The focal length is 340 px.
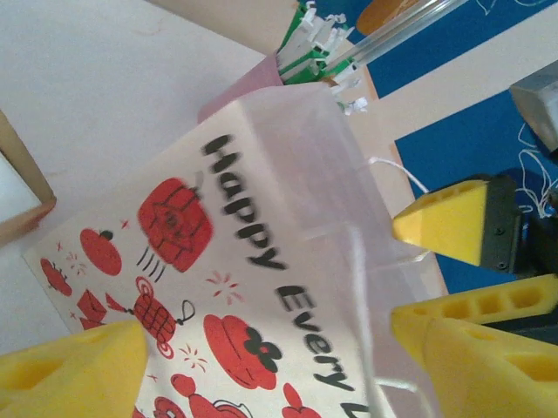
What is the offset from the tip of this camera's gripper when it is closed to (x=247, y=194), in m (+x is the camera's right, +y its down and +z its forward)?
(-0.016, -0.041, 0.057)

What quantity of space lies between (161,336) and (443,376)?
19.8cm

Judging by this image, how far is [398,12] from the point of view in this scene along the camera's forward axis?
749mm

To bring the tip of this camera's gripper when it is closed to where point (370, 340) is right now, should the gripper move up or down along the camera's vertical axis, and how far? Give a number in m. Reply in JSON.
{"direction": "down", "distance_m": 0.028}

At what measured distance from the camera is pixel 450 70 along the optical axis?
0.737 meters

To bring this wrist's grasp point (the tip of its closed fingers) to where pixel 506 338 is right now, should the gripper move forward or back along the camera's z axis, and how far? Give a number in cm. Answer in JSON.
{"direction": "back", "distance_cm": 1.8}

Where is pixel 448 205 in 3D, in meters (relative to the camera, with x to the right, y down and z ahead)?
(0.106, -0.002, 0.214)

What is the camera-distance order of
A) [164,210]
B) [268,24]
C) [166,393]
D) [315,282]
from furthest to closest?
[268,24], [166,393], [164,210], [315,282]

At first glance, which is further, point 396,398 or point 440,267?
point 440,267

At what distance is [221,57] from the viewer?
0.607 metres

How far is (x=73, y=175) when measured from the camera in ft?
1.133

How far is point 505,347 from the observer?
0.071 m

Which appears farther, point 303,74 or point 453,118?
point 453,118

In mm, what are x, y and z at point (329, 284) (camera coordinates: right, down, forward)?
(22, 34, 153)

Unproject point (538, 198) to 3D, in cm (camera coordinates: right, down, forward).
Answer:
(49.9, -2.0, 65.3)

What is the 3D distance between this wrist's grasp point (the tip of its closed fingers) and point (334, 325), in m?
0.070

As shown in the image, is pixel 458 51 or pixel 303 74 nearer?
pixel 303 74

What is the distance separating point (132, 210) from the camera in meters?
0.195

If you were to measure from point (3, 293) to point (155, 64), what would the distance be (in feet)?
1.132

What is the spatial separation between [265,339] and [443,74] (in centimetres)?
76.3

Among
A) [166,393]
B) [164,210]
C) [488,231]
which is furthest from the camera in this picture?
[166,393]

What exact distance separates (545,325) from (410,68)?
796 mm

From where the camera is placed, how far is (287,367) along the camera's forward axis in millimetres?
184

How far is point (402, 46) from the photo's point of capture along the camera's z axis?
79.5 centimetres

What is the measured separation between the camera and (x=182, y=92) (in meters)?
0.503

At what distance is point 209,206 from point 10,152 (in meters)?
0.224

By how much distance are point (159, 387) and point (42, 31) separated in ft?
1.266
